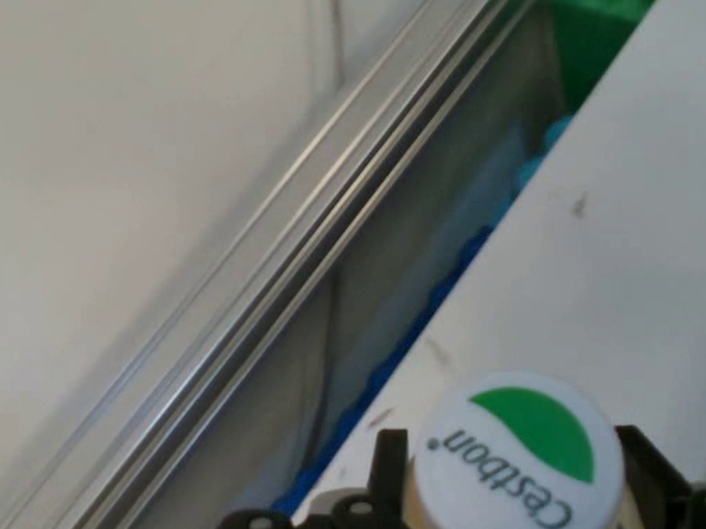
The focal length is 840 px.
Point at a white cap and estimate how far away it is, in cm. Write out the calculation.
Pixel: (519, 462)
Edges: (417, 444), (619, 506)
Size in the image = √((619 - 417)² + (506 - 444)²) = 211 px
Actual size ≈ 3.6 cm
Depth = focal length × actual size / size in the image = 840 × 3.6 / 211 = 14.3 cm
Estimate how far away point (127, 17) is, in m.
0.516
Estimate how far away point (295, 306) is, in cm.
65.3
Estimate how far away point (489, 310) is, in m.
0.519
